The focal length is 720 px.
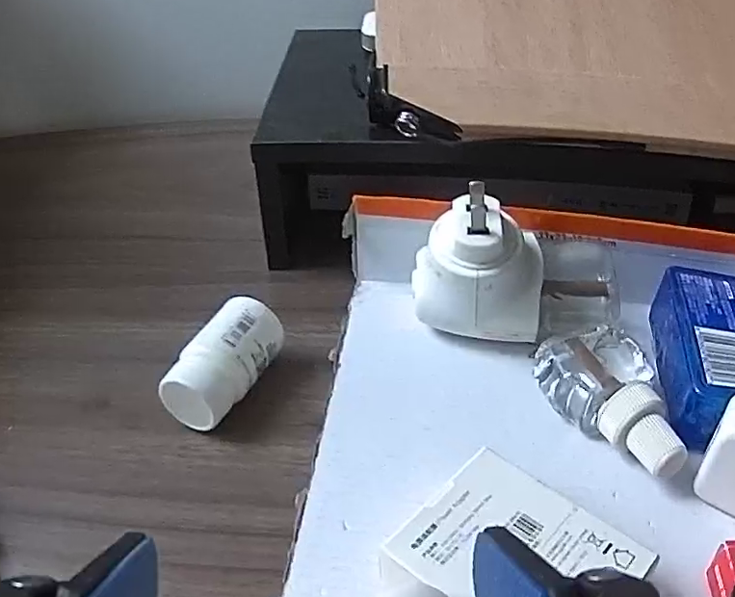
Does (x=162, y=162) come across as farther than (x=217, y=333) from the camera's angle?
Yes

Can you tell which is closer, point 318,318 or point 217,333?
point 217,333

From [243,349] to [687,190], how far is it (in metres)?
0.285

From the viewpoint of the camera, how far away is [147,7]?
502 millimetres

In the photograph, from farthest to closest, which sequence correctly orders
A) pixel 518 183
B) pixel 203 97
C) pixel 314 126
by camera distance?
pixel 203 97 > pixel 518 183 > pixel 314 126

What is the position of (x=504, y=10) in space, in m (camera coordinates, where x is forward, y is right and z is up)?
(0.354, 0.073, 0.153)

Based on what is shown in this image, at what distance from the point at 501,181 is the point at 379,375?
147 mm

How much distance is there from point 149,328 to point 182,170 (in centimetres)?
16.9

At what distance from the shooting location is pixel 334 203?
381 mm

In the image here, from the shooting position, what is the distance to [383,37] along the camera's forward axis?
35.1 centimetres

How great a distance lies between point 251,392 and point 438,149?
5.60 inches

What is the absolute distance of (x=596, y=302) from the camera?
32.1 cm

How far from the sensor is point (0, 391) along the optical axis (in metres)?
0.313

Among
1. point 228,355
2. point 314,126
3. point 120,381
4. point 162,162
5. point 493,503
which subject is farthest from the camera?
point 162,162

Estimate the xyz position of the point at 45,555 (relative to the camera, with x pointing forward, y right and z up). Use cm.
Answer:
(24.2, -12.3, -9.7)

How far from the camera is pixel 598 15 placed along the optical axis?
353 mm

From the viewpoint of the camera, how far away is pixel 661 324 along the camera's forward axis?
0.314 meters

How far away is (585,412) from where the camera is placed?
0.278 metres

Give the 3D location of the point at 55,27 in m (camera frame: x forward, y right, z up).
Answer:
(0.510, -0.244, 0.223)

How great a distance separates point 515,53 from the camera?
0.346m

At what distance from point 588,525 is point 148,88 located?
472 millimetres

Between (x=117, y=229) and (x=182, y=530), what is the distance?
0.229m

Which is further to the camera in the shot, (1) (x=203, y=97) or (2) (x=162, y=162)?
(1) (x=203, y=97)
